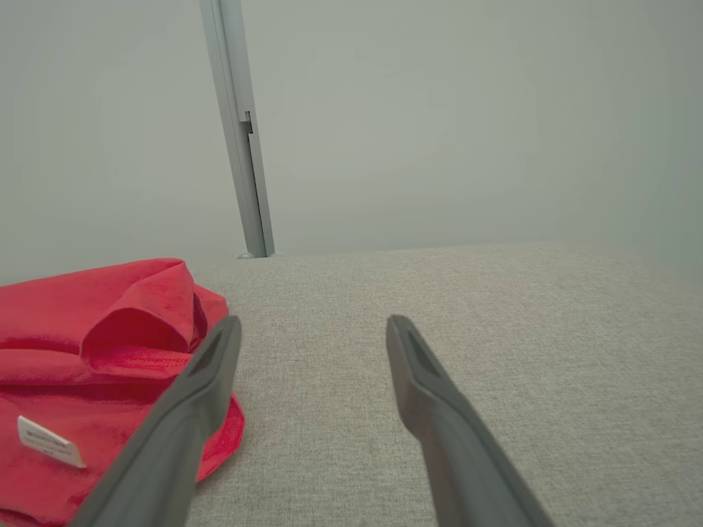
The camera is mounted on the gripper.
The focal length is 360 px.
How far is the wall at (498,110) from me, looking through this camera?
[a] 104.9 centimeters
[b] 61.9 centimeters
b
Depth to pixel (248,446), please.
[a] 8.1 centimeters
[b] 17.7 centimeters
b
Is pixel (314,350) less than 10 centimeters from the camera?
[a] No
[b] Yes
a
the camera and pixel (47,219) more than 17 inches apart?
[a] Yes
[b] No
a
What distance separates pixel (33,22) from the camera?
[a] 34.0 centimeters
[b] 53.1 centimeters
b
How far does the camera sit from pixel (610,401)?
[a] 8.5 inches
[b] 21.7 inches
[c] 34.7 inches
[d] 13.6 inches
a
